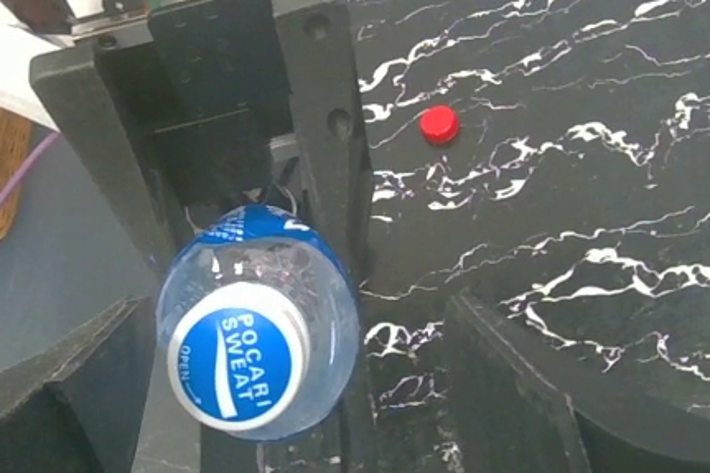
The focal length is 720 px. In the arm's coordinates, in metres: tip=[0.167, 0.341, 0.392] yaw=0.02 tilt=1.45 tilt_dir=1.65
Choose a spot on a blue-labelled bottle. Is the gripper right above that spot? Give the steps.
Blue-labelled bottle: at (256, 309)
Where the gripper would land: (306, 312)
Offset right in the picture ≈ -0.009 m
Offset up in the picture ≈ 0.000 m
Picture right, in the arm's axes = (cos(yaw), sin(yaw)) = (cos(0.02), sin(0.02)) = (1.000, 0.020)
Picture up, in the arm's axes = (-sin(yaw), cos(yaw)) = (-0.020, 1.000)
Move = offset right × picture right + offset up × picture up = -0.009 × (1.000, 0.020) + 0.000 × (-0.020, 1.000) = (-0.009, 0.000) m
Goal = tip + move = (0.167, 0.341) + (-0.009, 0.000) = (0.158, 0.341) m
Length of the move = √((-0.009)² + 0.000²) = 0.009 m
Lined up (within 0.02 m)? 0.009 < 0.02, so yes
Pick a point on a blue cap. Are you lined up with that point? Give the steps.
Blue cap: at (236, 353)
Where the gripper would land: (306, 312)
Offset right in the picture ≈ -0.014 m
Offset up in the picture ≈ -0.008 m
Picture right, in the arm's axes = (cos(yaw), sin(yaw)) = (cos(0.02), sin(0.02)) = (1.000, 0.020)
Picture up, in the arm's axes = (-sin(yaw), cos(yaw)) = (-0.020, 1.000)
Move = offset right × picture right + offset up × picture up = -0.014 × (1.000, 0.020) + (-0.008) × (-0.020, 1.000) = (-0.014, -0.008) m
Goal = tip + move = (0.167, 0.341) + (-0.014, -0.008) = (0.153, 0.333) m
Length of the move = √((-0.014)² + (-0.008)²) = 0.016 m
Lined up (within 0.02 m)? 0.016 < 0.02, so yes
